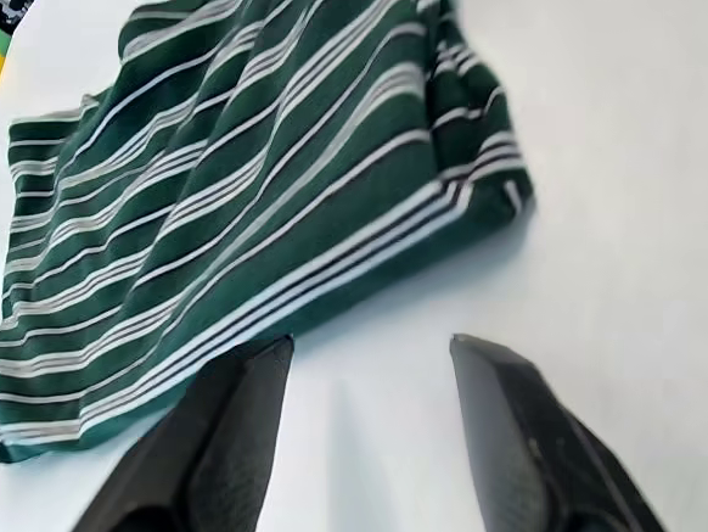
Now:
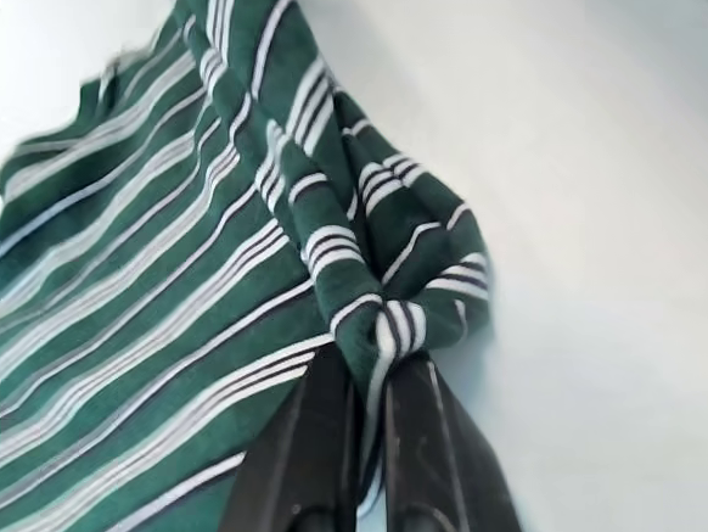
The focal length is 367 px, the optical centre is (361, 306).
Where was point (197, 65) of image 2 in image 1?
out of view
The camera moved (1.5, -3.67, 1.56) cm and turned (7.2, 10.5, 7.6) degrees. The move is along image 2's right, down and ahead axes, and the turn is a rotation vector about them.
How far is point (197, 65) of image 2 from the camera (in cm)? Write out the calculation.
Same point in image 1: out of view, so can't triangulate
Depth by eye ≈ 18.5 cm
